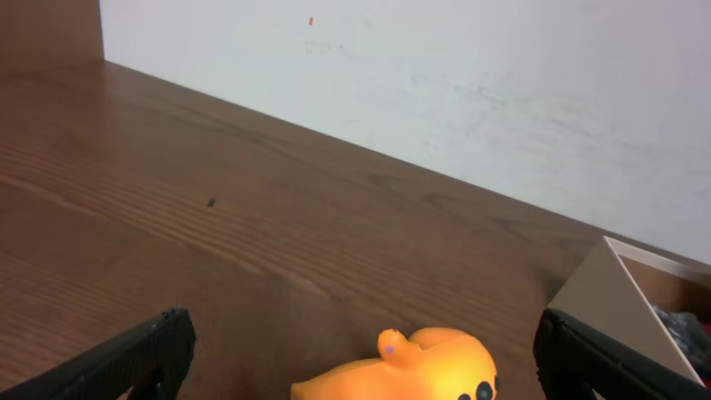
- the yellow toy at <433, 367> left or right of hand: Right
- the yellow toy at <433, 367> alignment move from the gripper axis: Right 0.045 m; down 0.107 m
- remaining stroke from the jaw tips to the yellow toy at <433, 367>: 0.075 m
